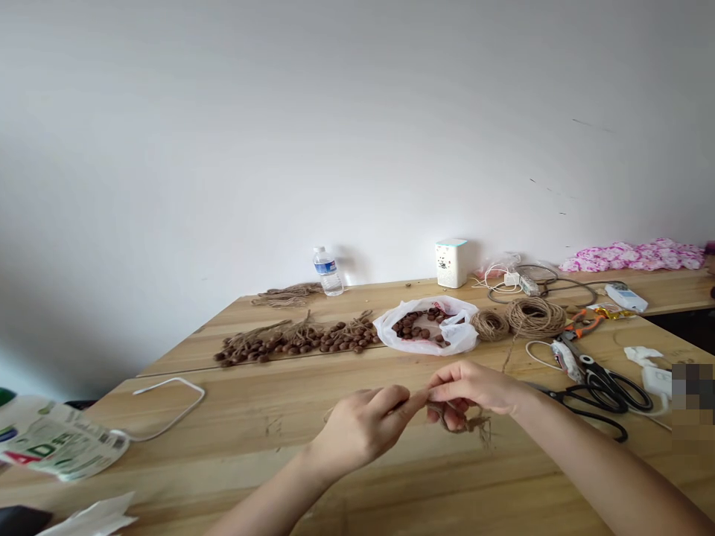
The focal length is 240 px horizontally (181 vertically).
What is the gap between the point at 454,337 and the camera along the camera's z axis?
47.8 centimetres

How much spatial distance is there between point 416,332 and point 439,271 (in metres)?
0.321

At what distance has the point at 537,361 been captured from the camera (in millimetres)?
407

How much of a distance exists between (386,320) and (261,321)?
1.478 feet

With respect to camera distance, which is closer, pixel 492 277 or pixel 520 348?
pixel 520 348

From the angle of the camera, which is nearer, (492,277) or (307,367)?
(307,367)

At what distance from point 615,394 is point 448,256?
57.1 centimetres

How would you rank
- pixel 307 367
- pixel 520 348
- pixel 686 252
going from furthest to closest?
pixel 686 252 → pixel 307 367 → pixel 520 348

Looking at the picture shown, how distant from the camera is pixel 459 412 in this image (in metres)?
0.251

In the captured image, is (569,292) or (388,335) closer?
(388,335)

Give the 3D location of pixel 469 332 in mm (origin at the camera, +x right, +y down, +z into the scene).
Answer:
(241, 191, 476)

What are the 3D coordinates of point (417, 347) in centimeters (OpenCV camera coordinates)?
(12.2, 22.0, 47.4)

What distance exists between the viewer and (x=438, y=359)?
48.4 centimetres

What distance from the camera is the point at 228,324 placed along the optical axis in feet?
2.812

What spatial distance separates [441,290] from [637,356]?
1.761 ft

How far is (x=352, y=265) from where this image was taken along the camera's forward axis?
0.934m

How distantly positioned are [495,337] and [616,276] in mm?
791

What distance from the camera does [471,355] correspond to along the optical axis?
47.1 cm

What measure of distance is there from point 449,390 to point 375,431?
0.089 metres

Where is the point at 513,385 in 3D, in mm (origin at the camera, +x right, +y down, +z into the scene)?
(167, 174, 223)

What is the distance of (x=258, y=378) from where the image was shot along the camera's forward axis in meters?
0.578

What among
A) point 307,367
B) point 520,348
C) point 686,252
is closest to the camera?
point 520,348

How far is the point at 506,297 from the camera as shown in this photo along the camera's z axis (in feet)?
2.180
